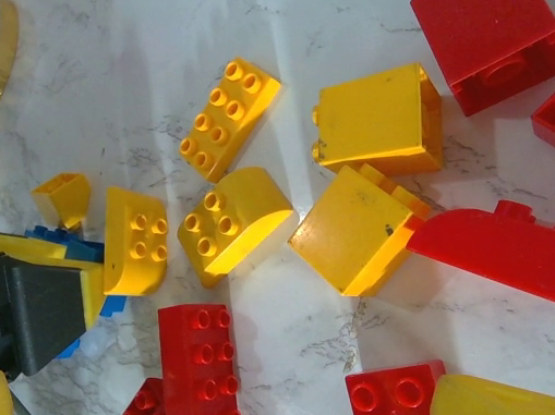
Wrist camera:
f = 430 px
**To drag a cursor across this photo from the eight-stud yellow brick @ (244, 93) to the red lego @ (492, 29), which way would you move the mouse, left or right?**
right

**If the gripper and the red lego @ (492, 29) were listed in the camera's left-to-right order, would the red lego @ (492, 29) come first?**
no

